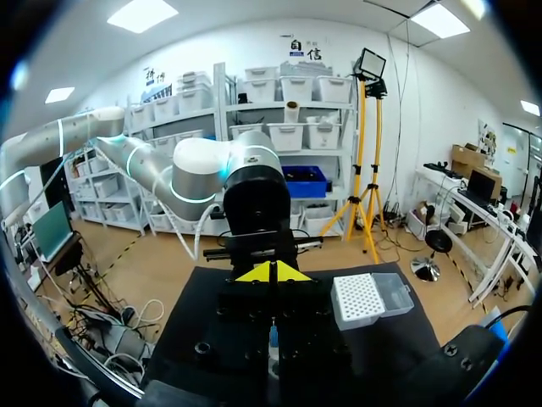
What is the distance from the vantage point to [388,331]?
0.881ft

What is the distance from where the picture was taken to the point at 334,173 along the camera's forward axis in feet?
6.760

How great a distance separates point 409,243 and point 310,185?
1.430 m

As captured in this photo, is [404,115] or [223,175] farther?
[404,115]

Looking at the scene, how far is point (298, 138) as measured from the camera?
1373 millimetres

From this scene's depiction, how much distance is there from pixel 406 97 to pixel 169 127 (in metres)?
3.094

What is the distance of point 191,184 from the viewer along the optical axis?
28.7 cm

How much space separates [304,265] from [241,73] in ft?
6.998

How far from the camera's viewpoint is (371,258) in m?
1.516

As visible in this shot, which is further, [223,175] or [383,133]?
[383,133]

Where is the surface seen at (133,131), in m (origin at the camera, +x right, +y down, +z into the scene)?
(-1.607, -0.755, 1.457)

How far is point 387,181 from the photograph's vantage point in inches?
78.83

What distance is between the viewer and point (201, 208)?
0.330 metres

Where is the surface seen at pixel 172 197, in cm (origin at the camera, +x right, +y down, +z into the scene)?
(-20.2, -0.2, 31.3)

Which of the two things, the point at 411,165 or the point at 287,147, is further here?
the point at 411,165

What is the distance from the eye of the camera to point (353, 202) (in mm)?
1464

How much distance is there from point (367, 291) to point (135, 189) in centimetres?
278.8

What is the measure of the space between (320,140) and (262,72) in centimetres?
80.2

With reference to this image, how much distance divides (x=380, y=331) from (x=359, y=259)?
1.406 meters

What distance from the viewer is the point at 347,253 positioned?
5.338 ft

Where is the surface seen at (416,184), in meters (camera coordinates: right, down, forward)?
(1.967, -0.191, 1.905)

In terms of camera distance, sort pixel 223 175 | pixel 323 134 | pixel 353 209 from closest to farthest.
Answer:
pixel 223 175 < pixel 323 134 < pixel 353 209

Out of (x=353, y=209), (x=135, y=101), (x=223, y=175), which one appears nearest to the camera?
(x=223, y=175)
